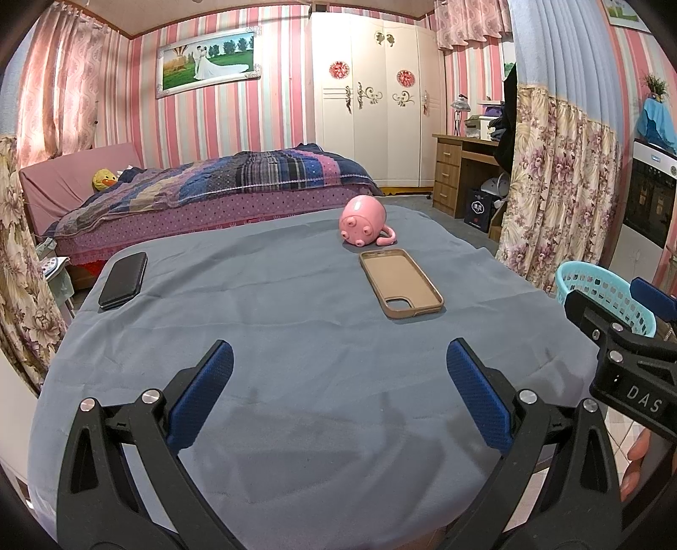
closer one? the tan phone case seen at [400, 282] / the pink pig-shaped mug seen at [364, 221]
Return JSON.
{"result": "tan phone case"}

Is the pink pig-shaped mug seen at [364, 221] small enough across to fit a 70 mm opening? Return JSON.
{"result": false}

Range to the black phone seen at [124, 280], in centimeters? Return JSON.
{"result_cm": 32.7}

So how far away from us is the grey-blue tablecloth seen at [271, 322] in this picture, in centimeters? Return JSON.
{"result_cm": 27.9}

